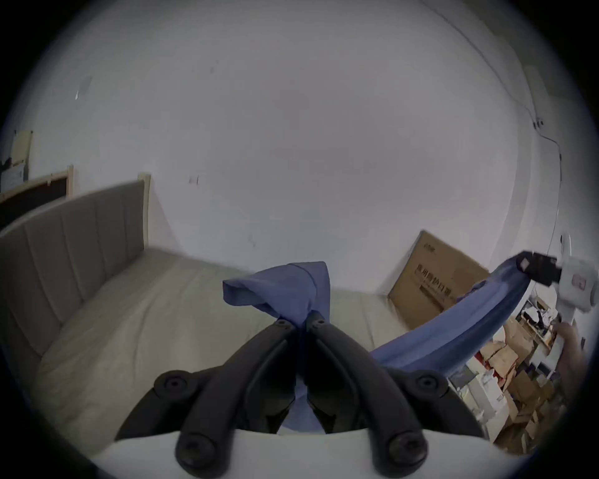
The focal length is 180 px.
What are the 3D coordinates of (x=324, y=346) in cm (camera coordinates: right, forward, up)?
(1.2, 7.4, -5.0)

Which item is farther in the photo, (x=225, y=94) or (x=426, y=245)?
(x=426, y=245)

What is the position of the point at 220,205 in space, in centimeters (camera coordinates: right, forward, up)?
(-36.0, 74.2, 16.0)

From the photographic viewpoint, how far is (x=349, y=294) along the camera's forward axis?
0.963 meters

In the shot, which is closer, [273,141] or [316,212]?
[273,141]

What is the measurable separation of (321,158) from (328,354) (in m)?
0.770

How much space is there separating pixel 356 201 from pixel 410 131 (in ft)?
1.631

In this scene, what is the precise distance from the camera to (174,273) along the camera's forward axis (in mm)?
650

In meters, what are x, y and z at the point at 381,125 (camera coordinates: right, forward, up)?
(0.388, 0.673, 0.545)

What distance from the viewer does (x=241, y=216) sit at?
2.542 ft

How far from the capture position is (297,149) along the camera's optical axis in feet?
2.271

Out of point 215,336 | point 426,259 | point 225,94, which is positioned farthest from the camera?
point 426,259

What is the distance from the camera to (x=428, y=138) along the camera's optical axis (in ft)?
2.296

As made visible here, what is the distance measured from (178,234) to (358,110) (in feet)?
3.439

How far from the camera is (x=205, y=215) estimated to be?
0.750 metres

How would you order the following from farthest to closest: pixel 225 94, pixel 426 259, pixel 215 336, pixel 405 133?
pixel 426 259 > pixel 405 133 > pixel 225 94 > pixel 215 336

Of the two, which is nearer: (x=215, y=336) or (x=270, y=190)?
(x=215, y=336)

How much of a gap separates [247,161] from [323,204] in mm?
388

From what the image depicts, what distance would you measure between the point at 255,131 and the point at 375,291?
1106mm

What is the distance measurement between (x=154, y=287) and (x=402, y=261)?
4.256 feet

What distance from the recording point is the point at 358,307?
86.7 cm

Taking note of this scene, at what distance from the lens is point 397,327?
76.4 cm

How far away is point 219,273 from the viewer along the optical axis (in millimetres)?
783
